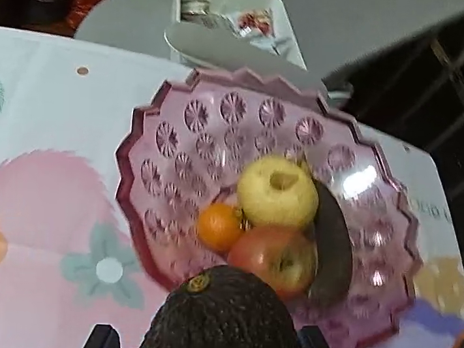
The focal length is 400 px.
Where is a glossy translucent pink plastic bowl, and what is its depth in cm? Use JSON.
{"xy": [190, 143], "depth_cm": 35.0}
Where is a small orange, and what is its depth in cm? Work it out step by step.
Location: (219, 225)
Edges: (204, 244), (234, 207)
Apparent span = √((234 - 204)² + (244 - 207)²) = 48 px
Real span ≈ 3.8 cm
Depth = focal length × real span / apparent span = 400 × 3.8 / 48 = 31.7 cm
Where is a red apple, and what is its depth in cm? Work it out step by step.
Location: (273, 252)
Edges: (244, 234), (312, 279)
Apparent span = √((312 - 244)² + (279 - 234)²) = 82 px
Real span ≈ 6.1 cm
Depth = focal length × real span / apparent span = 400 × 6.1 / 82 = 29.8 cm
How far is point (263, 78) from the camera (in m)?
0.370
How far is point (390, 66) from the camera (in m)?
0.822
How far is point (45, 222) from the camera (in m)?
0.308
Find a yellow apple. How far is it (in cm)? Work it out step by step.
Location: (277, 190)
Edges: (237, 188), (317, 195)
Apparent span = √((317 - 237)² + (195 - 188)²) = 80 px
Real span ≈ 6.8 cm
Depth = focal length × real span / apparent span = 400 × 6.8 / 80 = 34.0 cm
